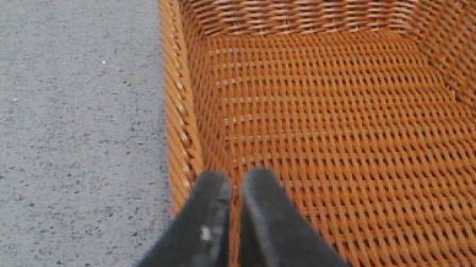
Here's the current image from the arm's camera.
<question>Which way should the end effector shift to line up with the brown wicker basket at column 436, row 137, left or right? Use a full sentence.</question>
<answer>In this image, the brown wicker basket at column 436, row 137 sits on the gripper's right.</answer>
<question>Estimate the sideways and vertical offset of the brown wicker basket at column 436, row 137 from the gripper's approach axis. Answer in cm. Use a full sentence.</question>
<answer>The sideways and vertical offset from the gripper's axis to the brown wicker basket at column 436, row 137 is 13.0 cm right and 10.1 cm down.</answer>
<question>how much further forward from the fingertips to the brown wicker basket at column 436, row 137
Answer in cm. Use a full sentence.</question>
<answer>The brown wicker basket at column 436, row 137 lies ahead of the gripper tips, along the gripper axis, by 24.2 cm.</answer>
